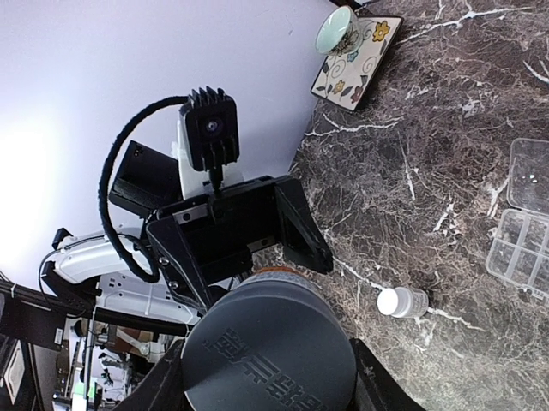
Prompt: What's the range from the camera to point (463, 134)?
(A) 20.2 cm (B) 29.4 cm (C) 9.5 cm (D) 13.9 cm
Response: (B) 29.4 cm

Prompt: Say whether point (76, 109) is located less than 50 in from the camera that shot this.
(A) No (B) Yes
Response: (B) Yes

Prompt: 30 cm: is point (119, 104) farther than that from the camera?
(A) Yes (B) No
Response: (A) Yes

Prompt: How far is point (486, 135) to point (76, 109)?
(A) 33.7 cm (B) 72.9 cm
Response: (B) 72.9 cm

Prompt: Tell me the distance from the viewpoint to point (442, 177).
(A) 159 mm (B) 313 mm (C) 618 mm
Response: (B) 313 mm

